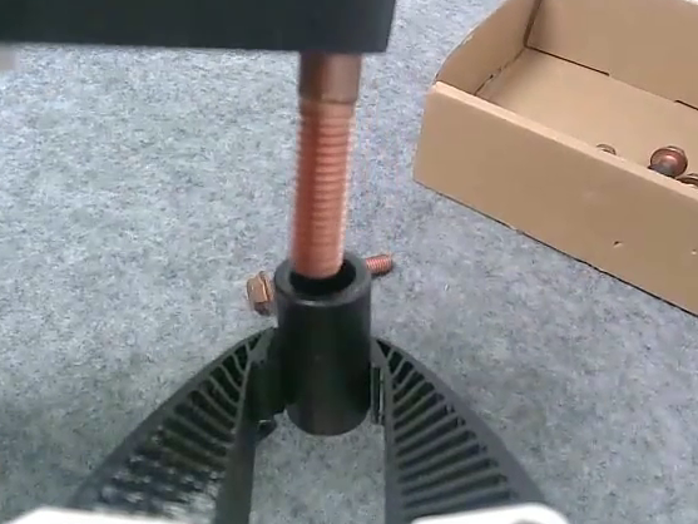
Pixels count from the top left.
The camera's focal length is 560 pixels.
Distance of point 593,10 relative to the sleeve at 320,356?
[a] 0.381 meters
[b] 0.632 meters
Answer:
a
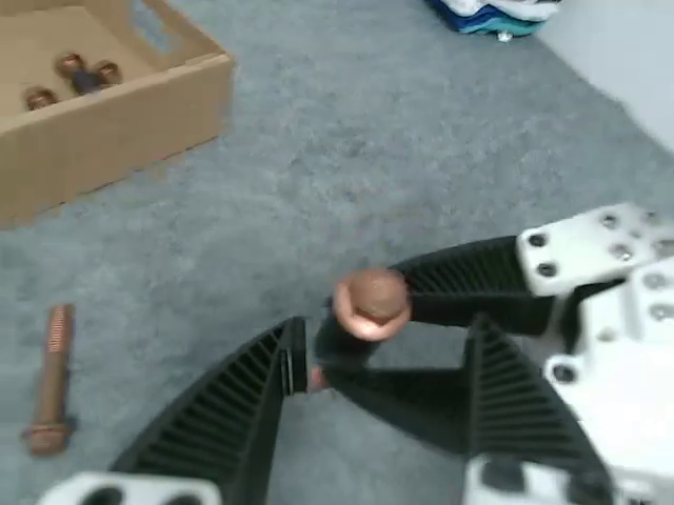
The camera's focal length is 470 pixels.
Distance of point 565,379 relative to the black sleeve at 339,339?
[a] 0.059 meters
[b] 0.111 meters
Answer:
a
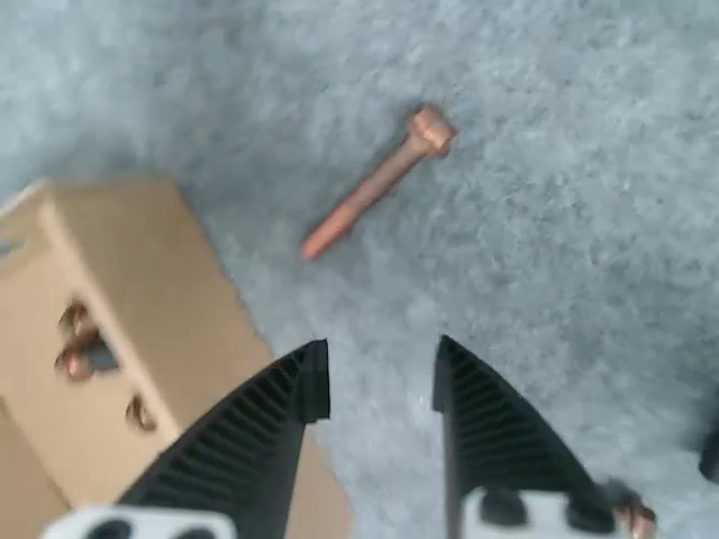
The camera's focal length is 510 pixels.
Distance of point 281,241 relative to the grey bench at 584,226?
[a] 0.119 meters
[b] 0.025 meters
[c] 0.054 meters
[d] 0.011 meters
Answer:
a
